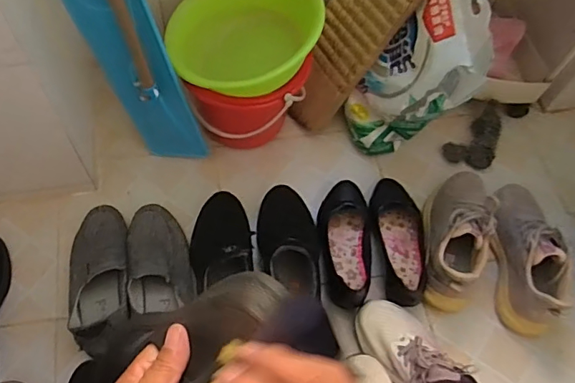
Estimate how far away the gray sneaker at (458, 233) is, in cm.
79.1
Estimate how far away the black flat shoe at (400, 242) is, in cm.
81.0
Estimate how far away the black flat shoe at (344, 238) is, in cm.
82.8
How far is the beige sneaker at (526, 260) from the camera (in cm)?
78.5
